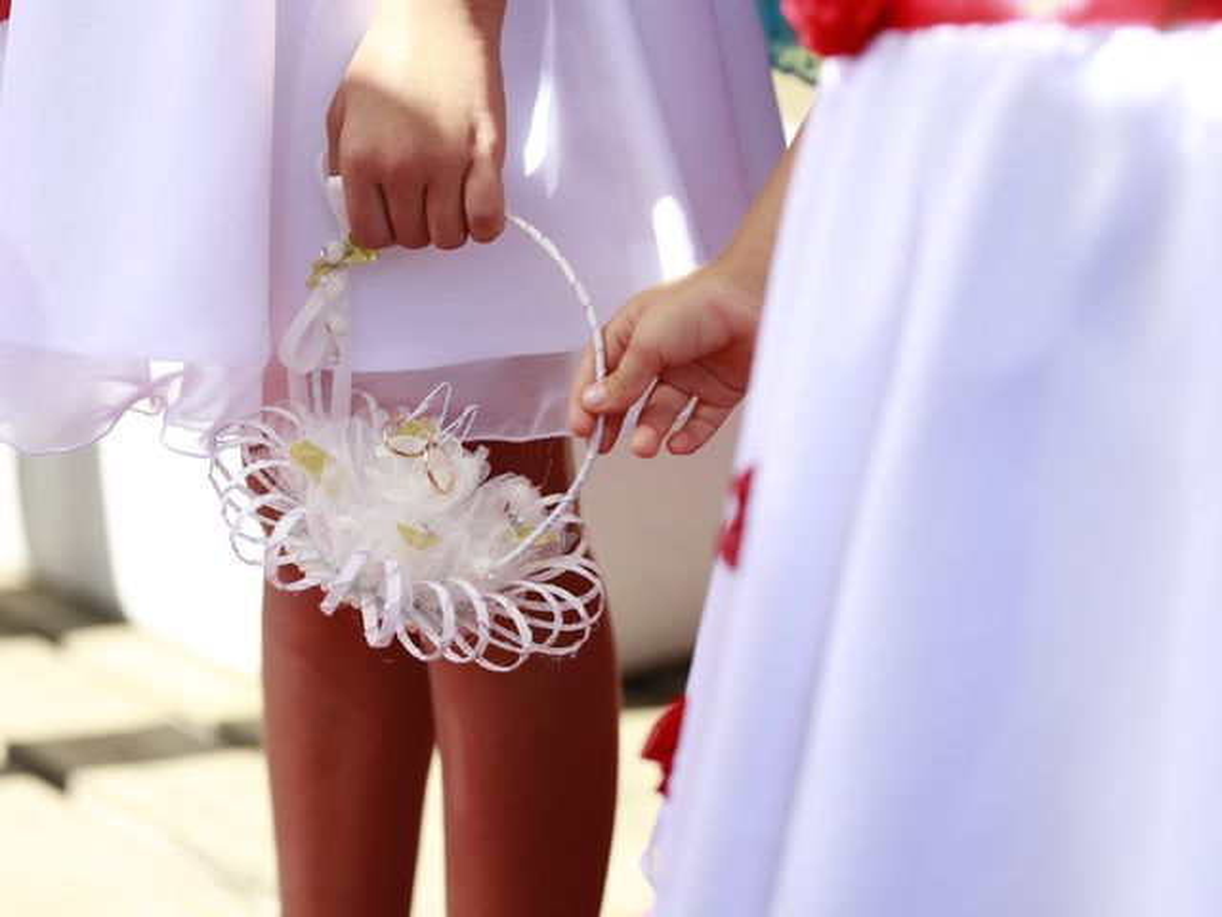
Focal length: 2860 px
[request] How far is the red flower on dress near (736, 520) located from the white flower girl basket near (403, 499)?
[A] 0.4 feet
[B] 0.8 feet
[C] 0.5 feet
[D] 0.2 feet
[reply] B
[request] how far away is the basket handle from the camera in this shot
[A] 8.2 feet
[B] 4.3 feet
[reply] B
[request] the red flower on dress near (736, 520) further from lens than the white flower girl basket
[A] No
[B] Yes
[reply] A
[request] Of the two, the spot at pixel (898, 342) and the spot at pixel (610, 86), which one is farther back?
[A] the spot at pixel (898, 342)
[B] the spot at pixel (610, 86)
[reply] B
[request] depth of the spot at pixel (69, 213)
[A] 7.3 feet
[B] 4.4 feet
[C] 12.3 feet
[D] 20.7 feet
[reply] B
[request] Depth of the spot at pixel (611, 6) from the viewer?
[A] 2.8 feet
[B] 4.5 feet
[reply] B
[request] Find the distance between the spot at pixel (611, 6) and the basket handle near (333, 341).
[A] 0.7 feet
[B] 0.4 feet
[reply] A
